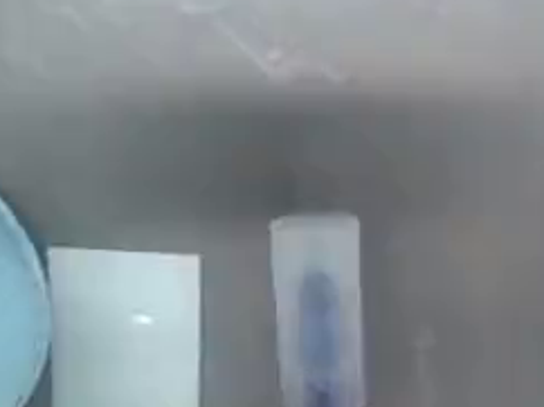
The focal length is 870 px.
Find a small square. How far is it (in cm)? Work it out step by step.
Pixel: (122, 306)
Edges: (55, 339), (198, 339)
Size in pixels = 198 - 55 = 143 px
Actual size ≈ 3.4 cm
Depth = focal length × actual size / size in pixels = 870 × 3.4 / 143 = 20.7 cm
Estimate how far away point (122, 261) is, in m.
0.204
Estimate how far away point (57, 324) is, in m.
0.207
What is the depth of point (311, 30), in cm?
19.2
